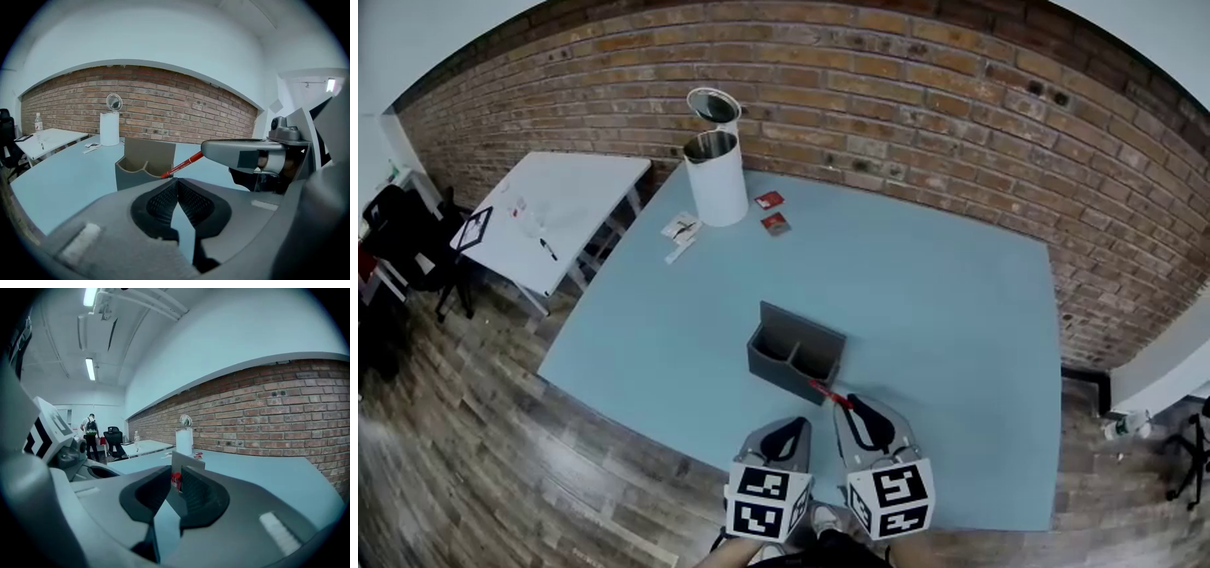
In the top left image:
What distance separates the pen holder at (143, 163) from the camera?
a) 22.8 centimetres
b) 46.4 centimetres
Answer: a)
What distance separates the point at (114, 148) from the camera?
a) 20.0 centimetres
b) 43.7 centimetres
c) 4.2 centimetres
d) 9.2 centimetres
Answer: b)
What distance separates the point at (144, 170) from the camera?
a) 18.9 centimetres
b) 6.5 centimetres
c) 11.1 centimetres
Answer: a)
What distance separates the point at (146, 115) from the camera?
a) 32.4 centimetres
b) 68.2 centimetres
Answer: b)
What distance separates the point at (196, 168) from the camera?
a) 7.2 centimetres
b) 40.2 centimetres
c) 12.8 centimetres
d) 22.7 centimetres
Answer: b)
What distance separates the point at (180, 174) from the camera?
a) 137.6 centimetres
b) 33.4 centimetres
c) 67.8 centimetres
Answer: b)
